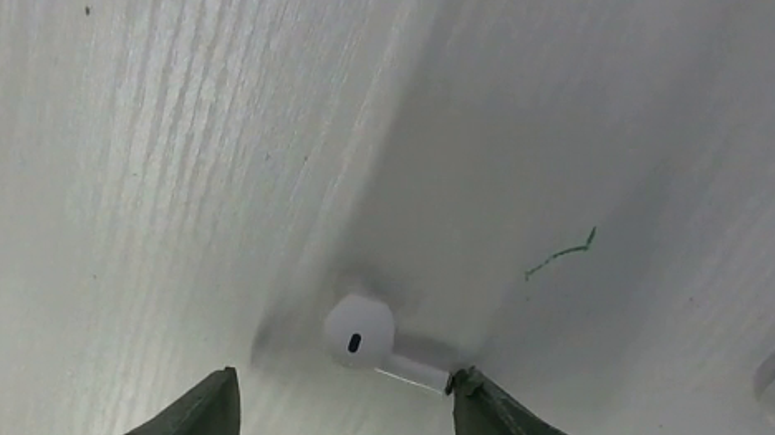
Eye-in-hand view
Right now, the earbud near (360, 325) is 1.4 cm from the gripper tips.
